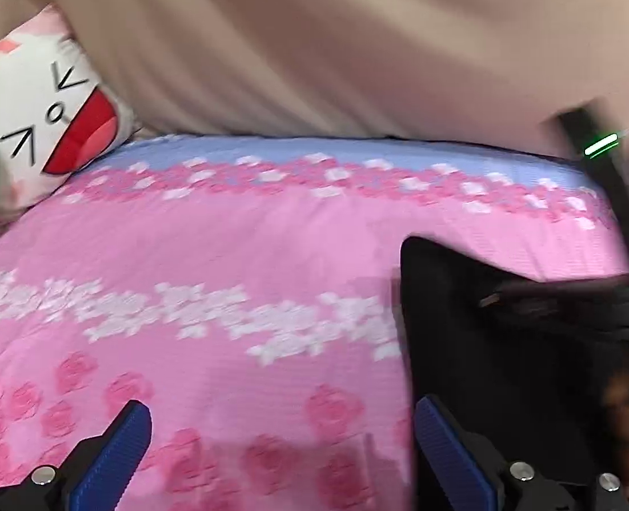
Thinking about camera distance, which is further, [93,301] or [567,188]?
[567,188]

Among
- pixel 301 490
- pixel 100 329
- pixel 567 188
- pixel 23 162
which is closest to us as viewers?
pixel 301 490

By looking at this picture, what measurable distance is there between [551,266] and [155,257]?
40.9 cm

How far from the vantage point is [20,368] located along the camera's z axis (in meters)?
0.203

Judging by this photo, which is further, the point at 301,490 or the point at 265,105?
the point at 265,105

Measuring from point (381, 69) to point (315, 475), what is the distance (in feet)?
1.576

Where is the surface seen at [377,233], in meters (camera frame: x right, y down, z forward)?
(0.064, -0.023, 0.352)

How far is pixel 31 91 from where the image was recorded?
39.0 centimetres

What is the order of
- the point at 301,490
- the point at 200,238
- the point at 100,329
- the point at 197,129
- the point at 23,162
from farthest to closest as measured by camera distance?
the point at 197,129 > the point at 23,162 > the point at 200,238 > the point at 100,329 > the point at 301,490

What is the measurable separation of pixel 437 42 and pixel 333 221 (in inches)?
11.34

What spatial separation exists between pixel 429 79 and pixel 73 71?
1.891ft

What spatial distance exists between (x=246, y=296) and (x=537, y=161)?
1.851ft

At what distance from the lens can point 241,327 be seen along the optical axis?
251 mm

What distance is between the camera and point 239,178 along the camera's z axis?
0.464m

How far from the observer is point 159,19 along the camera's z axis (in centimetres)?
42.2

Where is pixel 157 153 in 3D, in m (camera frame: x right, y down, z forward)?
(-0.273, -0.190, 0.568)

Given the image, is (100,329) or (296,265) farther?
(296,265)

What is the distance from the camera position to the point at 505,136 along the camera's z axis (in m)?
0.496

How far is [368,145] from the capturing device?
0.557 meters

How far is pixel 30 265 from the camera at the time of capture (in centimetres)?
31.6

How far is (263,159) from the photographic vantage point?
52.1 cm

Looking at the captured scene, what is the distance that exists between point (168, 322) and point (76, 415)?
0.337 ft

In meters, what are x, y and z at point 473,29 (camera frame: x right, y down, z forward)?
(0.215, -0.305, 0.362)
